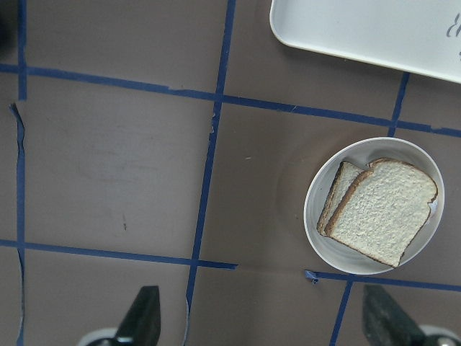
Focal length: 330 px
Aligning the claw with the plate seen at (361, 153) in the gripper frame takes 162 mm right and 52 mm up.
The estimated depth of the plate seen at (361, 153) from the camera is 458 mm.
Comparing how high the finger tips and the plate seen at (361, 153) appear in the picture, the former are lower.
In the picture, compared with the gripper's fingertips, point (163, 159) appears higher.
